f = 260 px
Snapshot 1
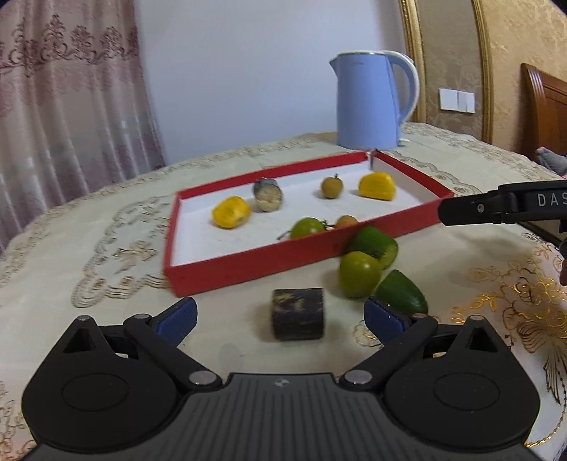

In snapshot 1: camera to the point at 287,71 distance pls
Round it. 105 cm.
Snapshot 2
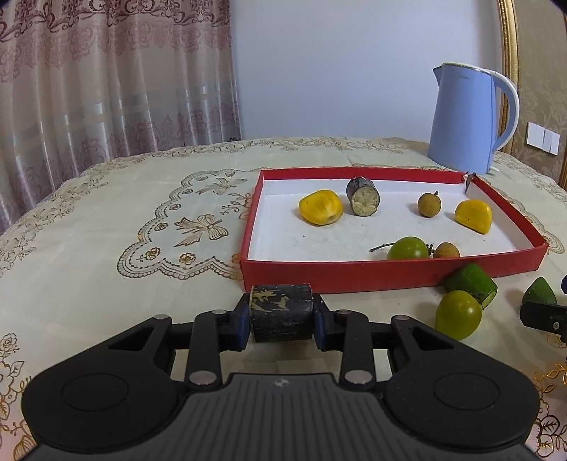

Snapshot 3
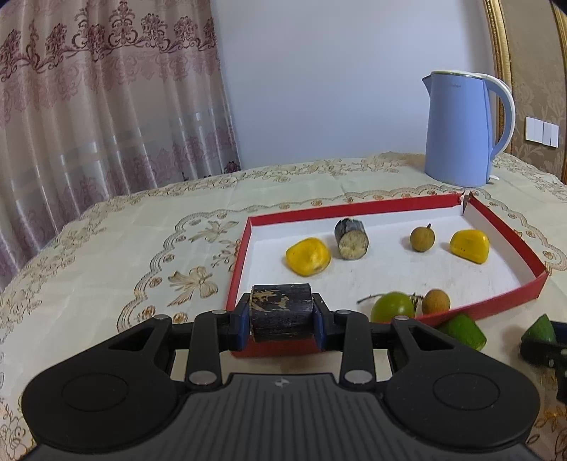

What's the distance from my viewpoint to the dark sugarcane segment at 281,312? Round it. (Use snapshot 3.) 13 cm.
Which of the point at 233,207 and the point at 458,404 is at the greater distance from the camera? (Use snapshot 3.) The point at 233,207.
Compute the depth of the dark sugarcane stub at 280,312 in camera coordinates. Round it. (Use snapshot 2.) 13 cm.
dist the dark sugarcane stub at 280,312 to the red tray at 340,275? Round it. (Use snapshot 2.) 7 cm.
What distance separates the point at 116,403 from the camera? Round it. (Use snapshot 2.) 4 cm.
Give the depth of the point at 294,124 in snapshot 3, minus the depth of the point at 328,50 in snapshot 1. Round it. 23 cm.
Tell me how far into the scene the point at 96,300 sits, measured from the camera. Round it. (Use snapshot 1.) 23 cm.
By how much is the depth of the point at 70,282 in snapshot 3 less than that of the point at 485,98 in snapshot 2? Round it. 5 cm.
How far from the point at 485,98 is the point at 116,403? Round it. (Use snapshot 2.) 64 cm.
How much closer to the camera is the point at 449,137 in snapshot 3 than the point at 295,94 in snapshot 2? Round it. 72 cm.
